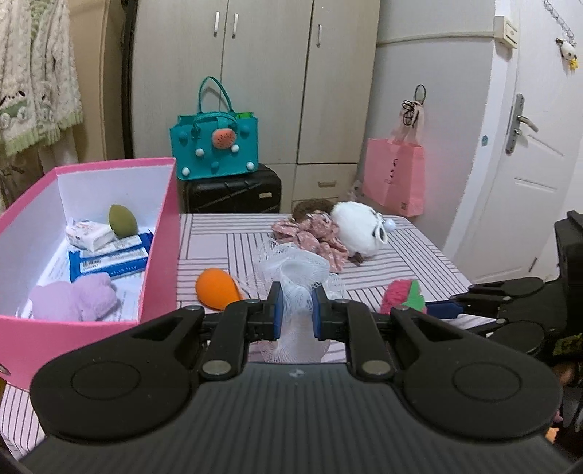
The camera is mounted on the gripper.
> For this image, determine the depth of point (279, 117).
Somewhere near 107.5 centimetres.
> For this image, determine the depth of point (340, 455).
Somewhere near 3.4 centimetres.
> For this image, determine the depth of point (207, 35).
Somewhere near 79.5 centimetres.
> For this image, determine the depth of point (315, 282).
Somewhere near 14.6 centimetres.
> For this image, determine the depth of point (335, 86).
Somewhere near 109.0 centimetres.
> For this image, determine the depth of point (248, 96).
Somewhere near 98.2 centimetres.
